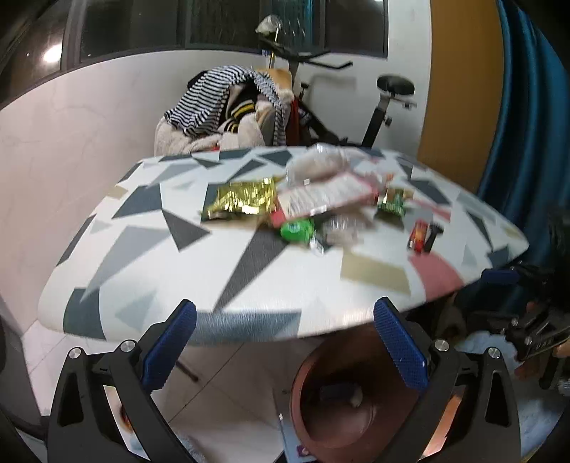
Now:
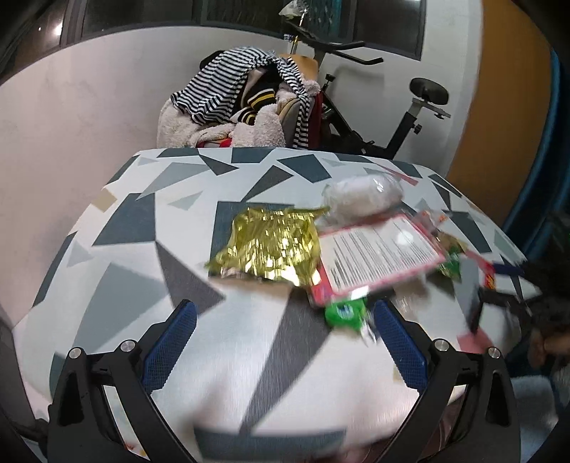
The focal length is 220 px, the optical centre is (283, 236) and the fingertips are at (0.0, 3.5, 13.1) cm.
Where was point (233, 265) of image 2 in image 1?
[216, 210]
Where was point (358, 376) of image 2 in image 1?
[309, 275]
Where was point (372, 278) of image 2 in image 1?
[315, 207]
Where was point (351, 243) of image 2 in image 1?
[303, 192]
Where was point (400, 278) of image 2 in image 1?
[337, 205]
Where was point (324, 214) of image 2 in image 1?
[285, 180]
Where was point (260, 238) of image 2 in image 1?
[234, 192]
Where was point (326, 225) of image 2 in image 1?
[287, 187]
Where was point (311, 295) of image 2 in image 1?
[271, 223]
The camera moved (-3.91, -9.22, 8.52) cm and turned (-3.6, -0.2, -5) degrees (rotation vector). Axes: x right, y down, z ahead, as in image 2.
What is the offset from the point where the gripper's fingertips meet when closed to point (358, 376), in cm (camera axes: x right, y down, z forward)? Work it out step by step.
Same point in image 1: (309, 275)
Lens distortion: too large to triangulate
Depth by eye ≈ 15.3 cm
Right of the camera ≈ 6.5 cm
Down from the camera ≈ 12.1 cm
Offset = (right, down, depth) − fingertips = (6.5, 12.1, 15.3) − (0.0, 3.5, 13.1) = (6.5, 8.6, 2.2) cm
Between the fingers? no
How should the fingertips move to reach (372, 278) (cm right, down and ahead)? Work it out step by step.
Same point in image 1: (315, 207)
Lens distortion: small
Corrected for the turn = (315, 207) rotated by (3.6, 0.2, 5) degrees = (319, 196)
Parallax in y = 196 − 278 = -82 px
Pixels from centre = 196 − 236 = -40 px
Depth = (focal length × move down − pixels from centre × move ahead) / parallax = (220 × (-9.22) − (-40) × 8.52) / (-82) = (-2028.4 − (-340.8)) / (-82) = -1687.6 / (-82) = 20.6 cm
Right of the camera ≈ 9.0 cm
Down from the camera ≈ 4.2 cm
Offset = (right, down, depth) − fingertips = (9.0, 4.2, 20.6) − (0.0, 3.5, 13.1) = (9.0, 0.7, 7.5) cm
Between the fingers? no
